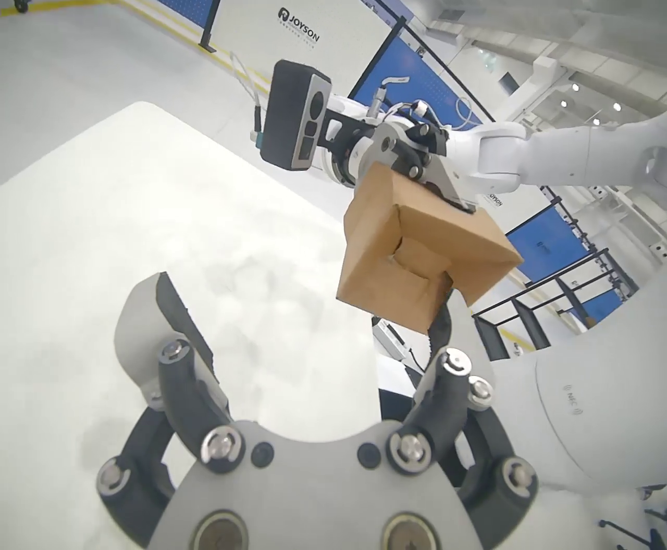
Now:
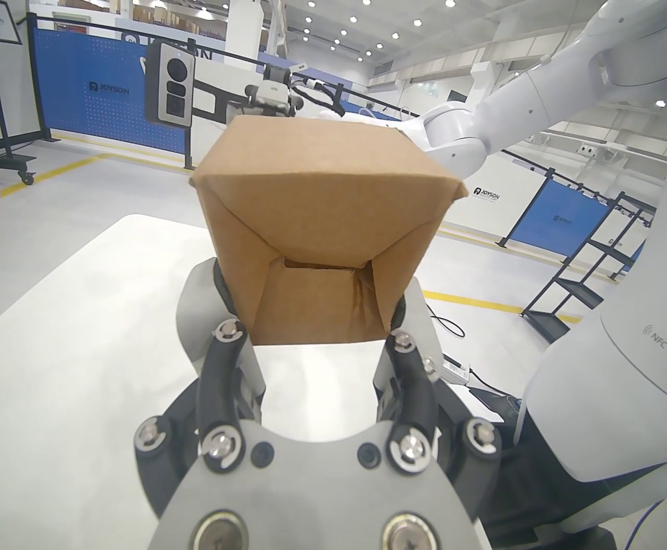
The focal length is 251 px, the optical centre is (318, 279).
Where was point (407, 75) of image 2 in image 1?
[472, 34]
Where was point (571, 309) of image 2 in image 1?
[513, 327]
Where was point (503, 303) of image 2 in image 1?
hidden
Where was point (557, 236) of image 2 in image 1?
[532, 260]
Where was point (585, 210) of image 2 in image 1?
[567, 246]
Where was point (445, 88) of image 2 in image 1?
[502, 67]
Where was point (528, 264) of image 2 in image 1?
hidden
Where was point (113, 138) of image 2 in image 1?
out of view
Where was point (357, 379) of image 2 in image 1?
[329, 343]
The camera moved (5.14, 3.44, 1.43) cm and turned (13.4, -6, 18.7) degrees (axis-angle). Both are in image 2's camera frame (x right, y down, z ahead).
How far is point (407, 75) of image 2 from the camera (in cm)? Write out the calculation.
In image 1: (472, 34)
Lens distortion: too large to triangulate
Estimated depth ≈ 503.8 cm
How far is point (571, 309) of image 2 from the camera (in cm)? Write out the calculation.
In image 1: (513, 327)
Lens distortion: too large to triangulate
Estimated depth ≈ 229.0 cm
